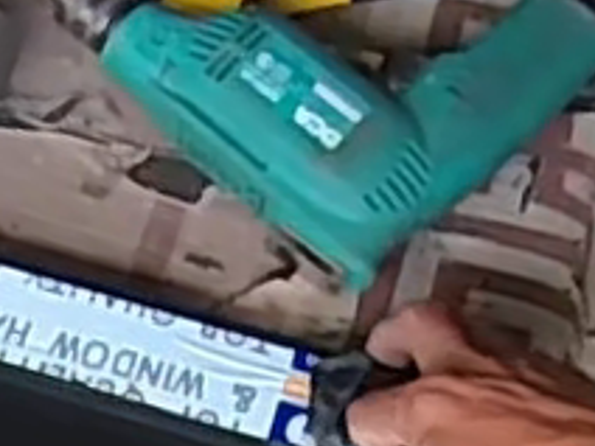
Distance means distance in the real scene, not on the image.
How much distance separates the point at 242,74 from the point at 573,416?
0.20 meters

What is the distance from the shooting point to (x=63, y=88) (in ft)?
2.39

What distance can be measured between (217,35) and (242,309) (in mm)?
110

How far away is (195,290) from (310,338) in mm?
50

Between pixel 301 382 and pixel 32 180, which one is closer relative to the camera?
pixel 301 382

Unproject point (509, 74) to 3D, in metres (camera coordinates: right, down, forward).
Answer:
(0.085, -0.060, 0.686)

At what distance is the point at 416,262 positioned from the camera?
690mm

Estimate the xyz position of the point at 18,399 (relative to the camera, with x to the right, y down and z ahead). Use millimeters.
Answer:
(-105, 66, 628)

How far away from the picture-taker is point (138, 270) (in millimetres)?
682

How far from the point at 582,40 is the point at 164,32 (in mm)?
170

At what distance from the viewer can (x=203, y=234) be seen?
0.69 meters

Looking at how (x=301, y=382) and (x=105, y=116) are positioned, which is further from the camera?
(x=105, y=116)

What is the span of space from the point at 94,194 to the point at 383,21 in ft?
0.55

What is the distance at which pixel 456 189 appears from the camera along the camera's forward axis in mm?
672

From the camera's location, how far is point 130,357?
633 mm

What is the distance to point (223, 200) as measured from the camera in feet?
2.27

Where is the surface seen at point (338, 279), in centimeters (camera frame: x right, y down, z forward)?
(1.6, 2.2, 66.0)

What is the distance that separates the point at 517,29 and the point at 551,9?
0.02 m

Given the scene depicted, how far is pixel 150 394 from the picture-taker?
2.064ft

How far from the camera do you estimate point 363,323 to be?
0.66 m
